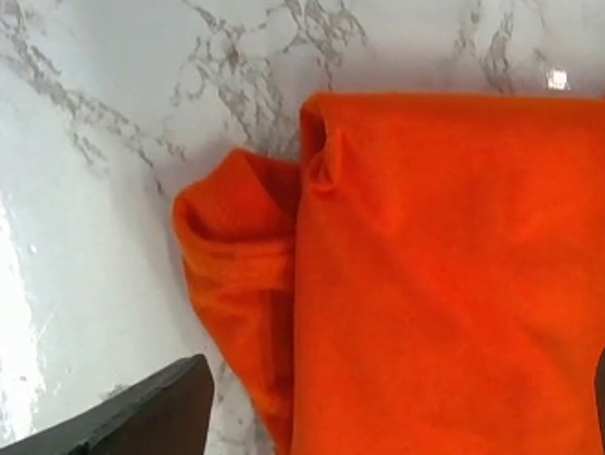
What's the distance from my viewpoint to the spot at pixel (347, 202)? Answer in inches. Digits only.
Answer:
10.5
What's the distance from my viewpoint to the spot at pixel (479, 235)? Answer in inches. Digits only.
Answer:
11.1
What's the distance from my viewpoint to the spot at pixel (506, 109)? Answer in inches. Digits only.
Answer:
10.7
